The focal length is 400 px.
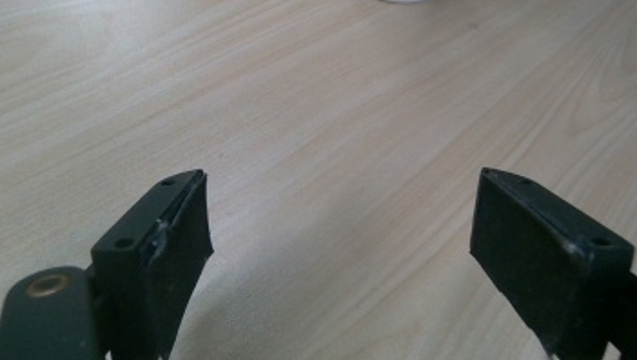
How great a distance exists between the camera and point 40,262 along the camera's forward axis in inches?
4.67

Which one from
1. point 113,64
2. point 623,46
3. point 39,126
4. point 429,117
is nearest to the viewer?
point 39,126

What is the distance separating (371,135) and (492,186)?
88 mm

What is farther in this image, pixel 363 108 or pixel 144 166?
pixel 363 108

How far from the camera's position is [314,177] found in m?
0.157

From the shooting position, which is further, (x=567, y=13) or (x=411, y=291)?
(x=567, y=13)

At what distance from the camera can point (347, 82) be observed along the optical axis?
0.188m

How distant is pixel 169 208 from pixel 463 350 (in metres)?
0.110

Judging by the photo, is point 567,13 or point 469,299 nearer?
point 469,299

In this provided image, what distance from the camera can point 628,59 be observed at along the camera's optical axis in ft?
0.834

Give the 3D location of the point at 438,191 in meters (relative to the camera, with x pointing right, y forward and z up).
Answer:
(0.050, 0.167, -0.005)

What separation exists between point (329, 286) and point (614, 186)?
0.152m

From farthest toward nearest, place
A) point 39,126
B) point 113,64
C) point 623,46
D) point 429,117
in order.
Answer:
point 623,46 → point 429,117 → point 113,64 → point 39,126

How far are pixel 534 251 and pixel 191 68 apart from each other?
149mm

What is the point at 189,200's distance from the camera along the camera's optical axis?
84 mm

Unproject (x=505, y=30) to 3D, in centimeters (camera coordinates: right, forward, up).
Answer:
(11.4, 24.1, 9.1)

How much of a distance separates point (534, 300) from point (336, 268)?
0.071m

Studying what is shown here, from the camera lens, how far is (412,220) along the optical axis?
157 mm

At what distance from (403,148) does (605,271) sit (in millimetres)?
113

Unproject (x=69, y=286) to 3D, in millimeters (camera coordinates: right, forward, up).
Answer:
(-40, 62, -17)

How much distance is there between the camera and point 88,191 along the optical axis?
0.436 feet

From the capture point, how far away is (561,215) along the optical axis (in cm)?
7.5

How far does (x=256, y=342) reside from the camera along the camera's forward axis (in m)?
0.122
